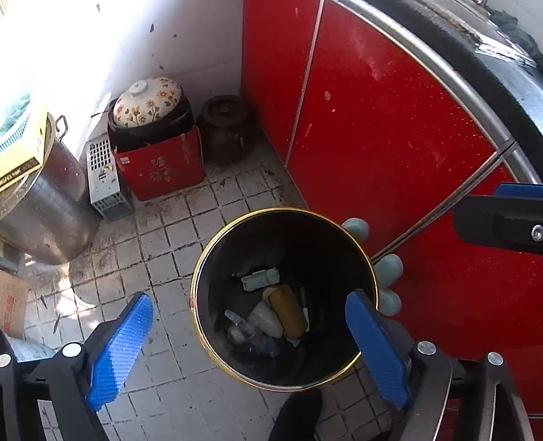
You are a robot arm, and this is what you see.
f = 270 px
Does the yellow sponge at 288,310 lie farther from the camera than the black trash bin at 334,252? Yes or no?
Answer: yes
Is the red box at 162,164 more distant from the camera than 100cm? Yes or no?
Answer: no
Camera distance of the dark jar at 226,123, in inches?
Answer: 33.2in
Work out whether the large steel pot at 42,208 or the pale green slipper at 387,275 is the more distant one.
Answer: the large steel pot
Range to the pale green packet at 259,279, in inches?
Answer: 22.0in
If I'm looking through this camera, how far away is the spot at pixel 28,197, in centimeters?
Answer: 48.1cm
